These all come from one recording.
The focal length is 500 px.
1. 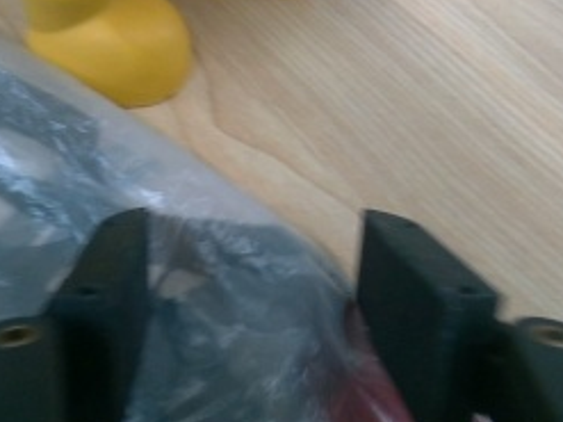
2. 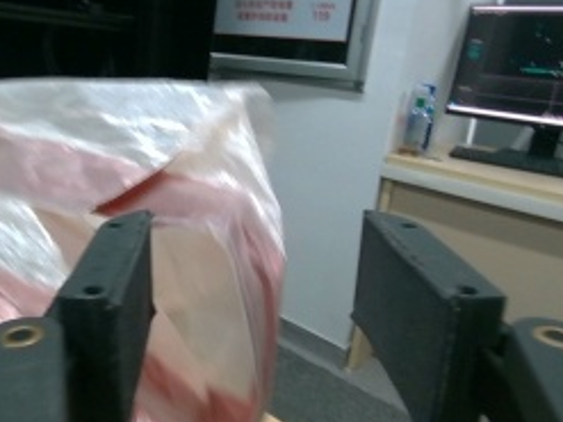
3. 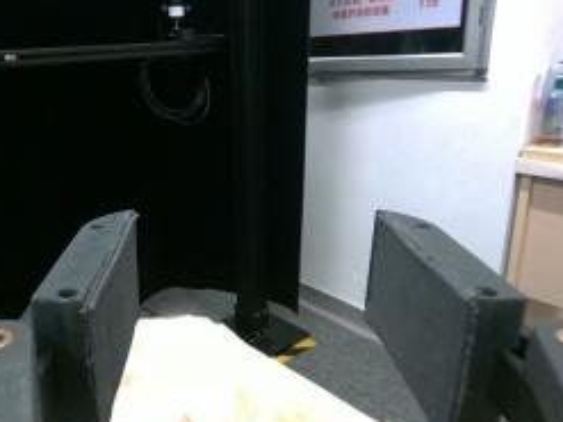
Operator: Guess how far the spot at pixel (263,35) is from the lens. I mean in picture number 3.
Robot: 147.4 cm
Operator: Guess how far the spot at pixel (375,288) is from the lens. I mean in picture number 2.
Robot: 9.8 cm
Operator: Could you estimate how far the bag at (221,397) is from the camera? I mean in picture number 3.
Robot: 20.5 cm
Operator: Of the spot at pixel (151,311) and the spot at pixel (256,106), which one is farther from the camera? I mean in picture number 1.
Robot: the spot at pixel (256,106)
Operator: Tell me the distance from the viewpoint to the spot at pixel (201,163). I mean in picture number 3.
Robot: 164.6 cm
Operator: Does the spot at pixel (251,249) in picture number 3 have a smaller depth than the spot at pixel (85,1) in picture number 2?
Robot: no
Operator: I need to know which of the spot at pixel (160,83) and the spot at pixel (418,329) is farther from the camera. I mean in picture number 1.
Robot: the spot at pixel (160,83)
